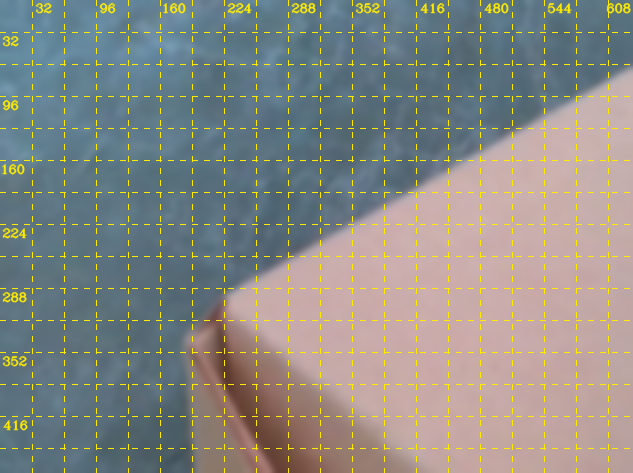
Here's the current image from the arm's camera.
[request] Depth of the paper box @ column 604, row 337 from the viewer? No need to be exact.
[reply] 6 cm
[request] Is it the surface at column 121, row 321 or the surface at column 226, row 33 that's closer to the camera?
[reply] The surface at column 121, row 321
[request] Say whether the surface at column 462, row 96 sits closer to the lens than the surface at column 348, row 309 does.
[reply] Nope
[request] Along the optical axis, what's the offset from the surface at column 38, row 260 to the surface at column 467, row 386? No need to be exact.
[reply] -12 cm
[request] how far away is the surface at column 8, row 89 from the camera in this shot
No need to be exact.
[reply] 20 cm
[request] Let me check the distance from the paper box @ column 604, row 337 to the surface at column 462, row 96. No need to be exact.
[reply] 17 cm
